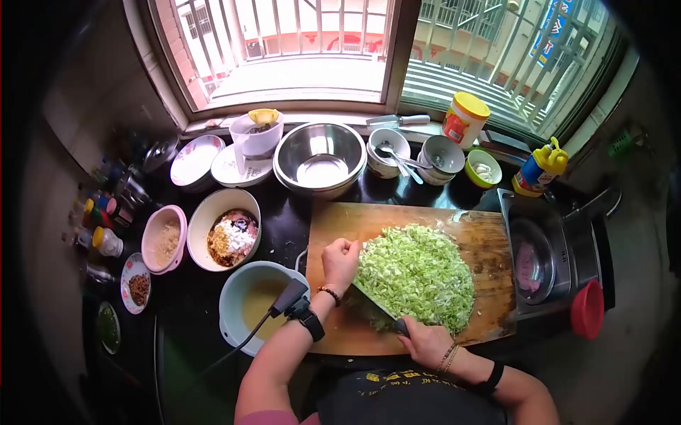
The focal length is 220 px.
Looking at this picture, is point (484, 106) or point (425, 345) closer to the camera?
point (425, 345)

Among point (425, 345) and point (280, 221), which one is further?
point (280, 221)

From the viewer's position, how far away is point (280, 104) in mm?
593

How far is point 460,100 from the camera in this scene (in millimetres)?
440

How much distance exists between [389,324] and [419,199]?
415 mm

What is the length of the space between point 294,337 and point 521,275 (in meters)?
0.820

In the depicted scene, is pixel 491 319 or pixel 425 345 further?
pixel 491 319

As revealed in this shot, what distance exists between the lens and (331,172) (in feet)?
1.832

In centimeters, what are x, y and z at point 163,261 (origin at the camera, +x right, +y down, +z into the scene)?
(-50.3, 10.4, 40.7)

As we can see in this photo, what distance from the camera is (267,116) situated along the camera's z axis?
1.679 ft

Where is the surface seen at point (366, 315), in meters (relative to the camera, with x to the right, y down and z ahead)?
(0.029, 0.194, 0.426)

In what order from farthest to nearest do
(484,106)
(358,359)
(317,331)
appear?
(484,106)
(358,359)
(317,331)

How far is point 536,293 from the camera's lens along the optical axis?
0.583 metres

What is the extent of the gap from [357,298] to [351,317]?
4.6cm

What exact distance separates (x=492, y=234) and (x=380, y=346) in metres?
0.419

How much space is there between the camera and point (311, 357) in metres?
0.402

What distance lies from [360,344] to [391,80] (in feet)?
2.081

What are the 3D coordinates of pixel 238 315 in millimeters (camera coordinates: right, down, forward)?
(-237, 194, 376)

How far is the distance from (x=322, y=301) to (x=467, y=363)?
267mm

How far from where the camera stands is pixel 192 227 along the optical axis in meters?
0.429

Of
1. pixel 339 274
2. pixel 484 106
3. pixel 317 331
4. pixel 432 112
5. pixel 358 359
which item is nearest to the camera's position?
pixel 317 331

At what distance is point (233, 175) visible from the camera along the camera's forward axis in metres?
0.489

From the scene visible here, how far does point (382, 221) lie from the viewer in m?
0.514
